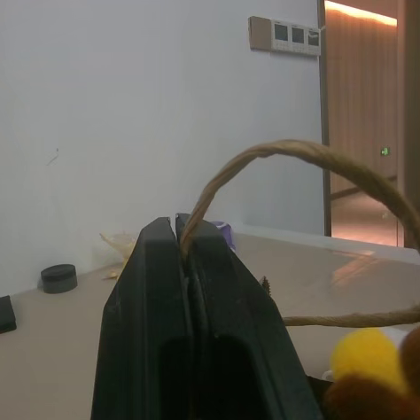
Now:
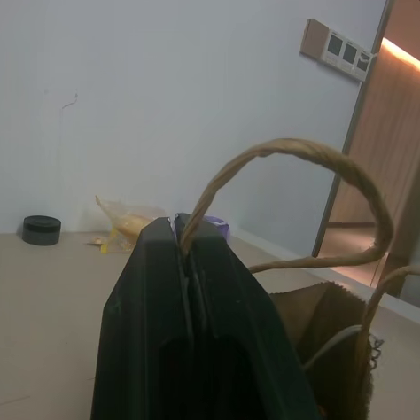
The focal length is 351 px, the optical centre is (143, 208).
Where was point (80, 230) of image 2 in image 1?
[94, 269]
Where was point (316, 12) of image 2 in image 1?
[251, 7]
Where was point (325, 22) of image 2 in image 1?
[265, 16]
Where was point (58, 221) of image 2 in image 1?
[72, 266]
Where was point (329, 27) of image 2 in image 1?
[270, 18]
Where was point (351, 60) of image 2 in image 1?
[301, 40]
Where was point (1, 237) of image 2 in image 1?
[24, 294]
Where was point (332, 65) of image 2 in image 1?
[285, 50]
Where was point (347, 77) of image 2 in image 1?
[303, 56]
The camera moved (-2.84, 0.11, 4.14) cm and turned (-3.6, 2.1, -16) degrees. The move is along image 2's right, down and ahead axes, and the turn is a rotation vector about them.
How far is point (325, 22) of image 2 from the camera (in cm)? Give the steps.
Same point in image 1: (265, 16)
Lens distortion: small
Without the rotation = (265, 16) rotated by (3.6, -2.1, 16) degrees = (307, 31)
Disparity in x = 307 - 325 = -18 px
Pixels from centre = 307 - 143 = 164 px
Depth = (focal length * move right - pixels from centre * move ahead) / disparity = (351 * (-2.84) - 164 * 4.14) / (-18) = (-996.84 - 678.96) / (-18) = -1675.8 / (-18) = 93.1 cm
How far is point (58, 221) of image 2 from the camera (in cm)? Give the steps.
Same point in image 1: (72, 266)
Lens distortion: small
Without the rotation = (72, 266) rotated by (3.6, -2.1, 16) degrees = (49, 221)
Disparity in x = 49 - 58 = -9 px, too small to triangulate
Depth ~ 64.6 cm
